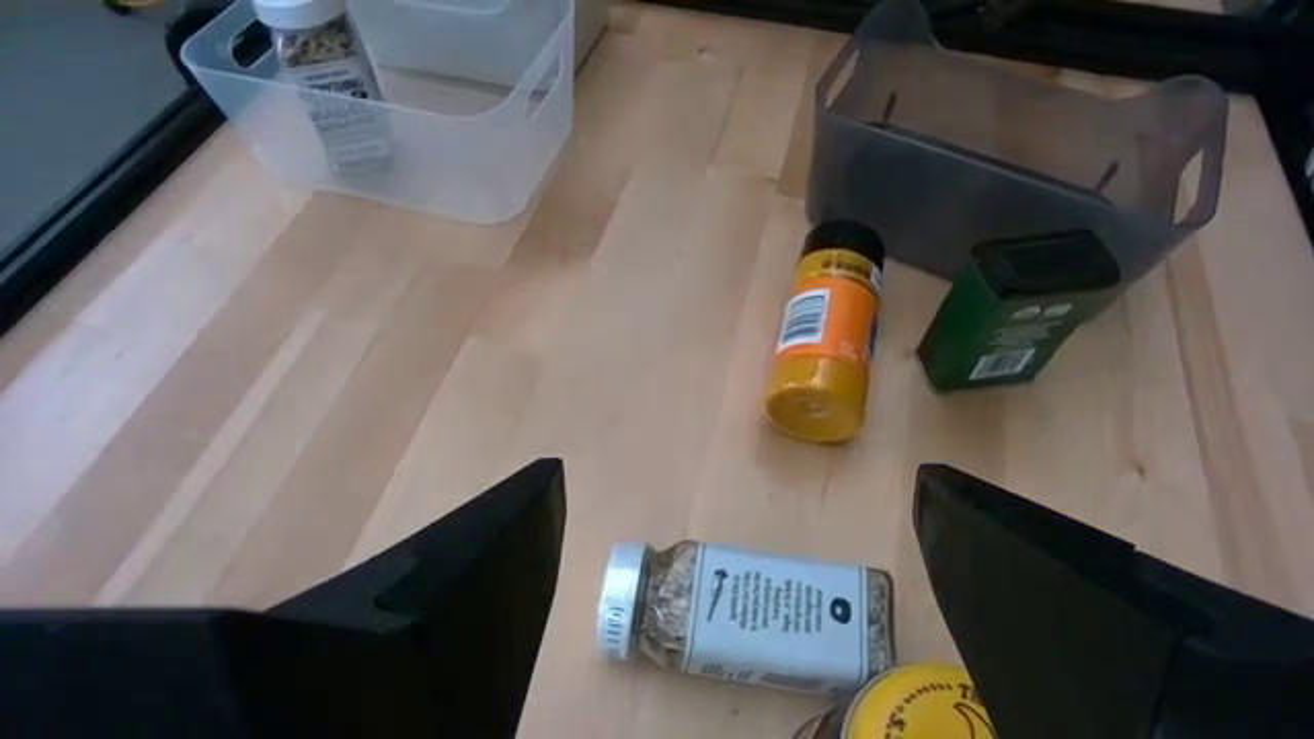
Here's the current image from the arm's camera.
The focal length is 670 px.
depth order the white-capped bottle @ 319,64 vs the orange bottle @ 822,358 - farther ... the white-capped bottle
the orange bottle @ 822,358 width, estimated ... 43 mm
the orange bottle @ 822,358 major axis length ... 117 mm
